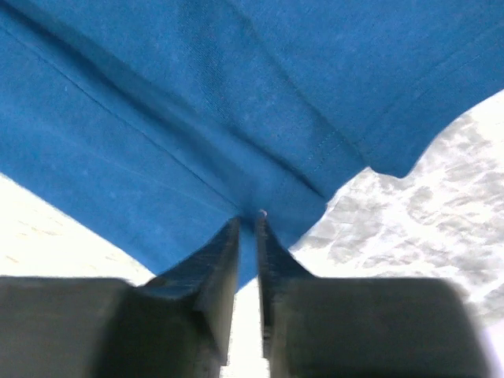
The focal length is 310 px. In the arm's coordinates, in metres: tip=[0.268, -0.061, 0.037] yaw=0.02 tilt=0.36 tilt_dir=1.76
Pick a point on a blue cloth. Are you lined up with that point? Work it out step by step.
Blue cloth: pixel (160, 118)
Going straight down, the gripper lands at: (251, 203)
Offset right in the image ≈ -0.045 m
Offset up in the image ≈ 0.045 m
Image right, in the arm's axes = (cos(yaw), sin(yaw)) = (cos(0.02), sin(0.02)) = (1.000, 0.020)
Image up, in the arm's axes = (-sin(yaw), cos(yaw)) = (-0.020, 1.000)
Move = offset right * image right + offset up * image up = -0.045 * (1.000, 0.020) + 0.045 * (-0.020, 1.000) = (-0.046, 0.044) m
Goal = tip + move = (0.268, -0.061) + (-0.046, 0.044) = (0.222, -0.017) m
Length of the move = sqrt((-0.046)^2 + 0.044^2) = 0.064 m
Lined up (within 0.02 m)? 0.064 >= 0.02, so no
